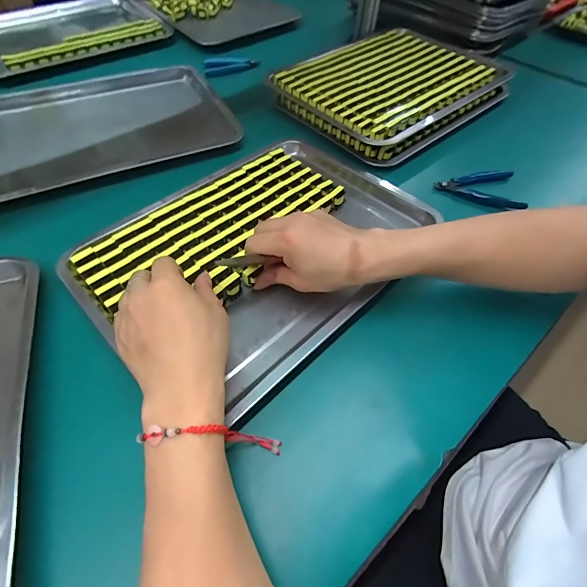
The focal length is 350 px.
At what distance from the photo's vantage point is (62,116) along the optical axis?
0.62 metres

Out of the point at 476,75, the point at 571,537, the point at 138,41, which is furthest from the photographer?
the point at 138,41

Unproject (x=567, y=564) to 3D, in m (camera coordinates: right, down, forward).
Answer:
(0.231, 0.229, 0.291)

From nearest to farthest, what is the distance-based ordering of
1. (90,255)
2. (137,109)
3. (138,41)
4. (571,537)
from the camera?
1. (571,537)
2. (90,255)
3. (137,109)
4. (138,41)

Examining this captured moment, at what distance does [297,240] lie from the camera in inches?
12.46

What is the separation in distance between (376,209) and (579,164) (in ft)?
1.76

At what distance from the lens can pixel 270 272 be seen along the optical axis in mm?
368

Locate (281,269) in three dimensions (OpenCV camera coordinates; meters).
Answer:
(-0.013, -0.025, 0.359)

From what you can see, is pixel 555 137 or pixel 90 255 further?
pixel 555 137

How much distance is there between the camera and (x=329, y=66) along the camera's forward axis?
2.060ft

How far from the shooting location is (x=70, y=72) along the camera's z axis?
687mm

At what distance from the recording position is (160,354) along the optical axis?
0.25 metres

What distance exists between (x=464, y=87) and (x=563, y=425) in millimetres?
1177

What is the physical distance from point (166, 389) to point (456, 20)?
0.88 m

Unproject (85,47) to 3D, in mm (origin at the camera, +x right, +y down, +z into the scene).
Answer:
(-422, -497, 699)

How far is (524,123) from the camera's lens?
67.5 centimetres

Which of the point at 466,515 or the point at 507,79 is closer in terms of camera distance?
the point at 466,515

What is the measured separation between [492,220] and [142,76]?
0.67 meters

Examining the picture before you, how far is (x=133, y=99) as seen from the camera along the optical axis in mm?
644

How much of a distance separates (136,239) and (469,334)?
0.39 metres

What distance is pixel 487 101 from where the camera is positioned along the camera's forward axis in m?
0.63

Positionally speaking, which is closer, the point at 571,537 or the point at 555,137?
the point at 571,537

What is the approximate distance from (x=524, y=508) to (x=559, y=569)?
64mm
